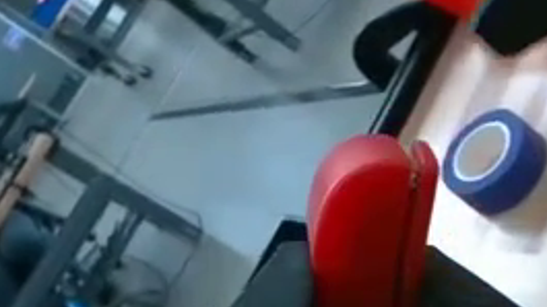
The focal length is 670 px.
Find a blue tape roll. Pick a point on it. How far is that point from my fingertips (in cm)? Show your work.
Where the fingertips would meet: at (363, 289), depth ≈ 11.0 cm
Blue tape roll: at (496, 157), depth ≈ 39.8 cm
Ahead = object depth - fingertip depth = 39.8 - 11.0 = 28.8 cm
Right of the fingertips ≈ 10.6 cm
Down from the fingertips ≈ -2.8 cm
Distance = sqrt(ahead^2 + right^2 + down^2) = sqrt(28.8^2 + 10.6^2 + (-2.8)^2) = 30.8 cm
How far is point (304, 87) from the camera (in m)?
3.218
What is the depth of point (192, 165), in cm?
383.1
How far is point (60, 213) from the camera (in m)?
3.370
